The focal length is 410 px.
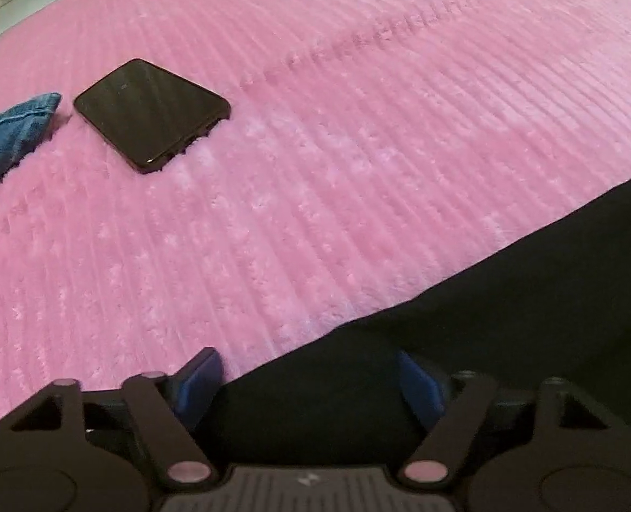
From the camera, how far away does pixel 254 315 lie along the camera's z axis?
0.510ft

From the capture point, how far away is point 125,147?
0.227 m

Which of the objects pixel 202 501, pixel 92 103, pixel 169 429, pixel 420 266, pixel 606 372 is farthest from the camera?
pixel 92 103

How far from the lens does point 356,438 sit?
12.6 centimetres

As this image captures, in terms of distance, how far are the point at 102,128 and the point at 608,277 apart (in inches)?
11.99

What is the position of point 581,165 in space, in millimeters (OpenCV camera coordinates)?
(147, -51, 186)

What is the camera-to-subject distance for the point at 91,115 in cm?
25.5

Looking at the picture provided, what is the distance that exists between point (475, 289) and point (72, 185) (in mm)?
235

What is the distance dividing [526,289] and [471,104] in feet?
0.427

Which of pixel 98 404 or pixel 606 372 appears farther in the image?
pixel 606 372

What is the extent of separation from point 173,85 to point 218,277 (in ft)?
0.548

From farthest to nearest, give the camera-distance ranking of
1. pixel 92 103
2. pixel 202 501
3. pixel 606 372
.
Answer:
1. pixel 92 103
2. pixel 606 372
3. pixel 202 501

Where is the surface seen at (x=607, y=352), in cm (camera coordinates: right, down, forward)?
(11.1, 3.6, 12.1)

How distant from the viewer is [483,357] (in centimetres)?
13.2

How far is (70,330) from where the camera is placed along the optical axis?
6.55 inches

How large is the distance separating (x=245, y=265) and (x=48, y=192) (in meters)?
0.161

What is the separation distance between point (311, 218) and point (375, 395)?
0.084m

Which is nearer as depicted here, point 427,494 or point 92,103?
point 427,494

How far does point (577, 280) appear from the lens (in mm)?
138

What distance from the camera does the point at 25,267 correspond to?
193 millimetres

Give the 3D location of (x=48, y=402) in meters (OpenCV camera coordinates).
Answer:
(-0.063, 0.034, 0.076)

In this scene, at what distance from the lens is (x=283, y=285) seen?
6.41 inches

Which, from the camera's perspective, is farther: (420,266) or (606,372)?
(420,266)
